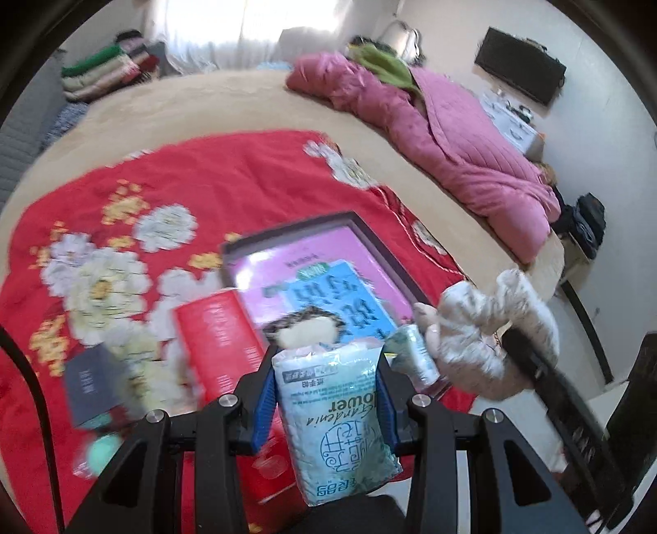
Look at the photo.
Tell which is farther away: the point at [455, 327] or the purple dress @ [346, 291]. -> Can't see any purple dress
If you stretched a string from the point at [512, 199] straight to the point at [441, 97], how long would it be in inches? -> 20.7in
How distant is the point at [364, 267] from the point at [351, 288] in inches? -> 1.9in
Give a pixel on a pale blue plastic tissue pack, and its distance along the optical axis in inches. -> [334, 415], 3.7in
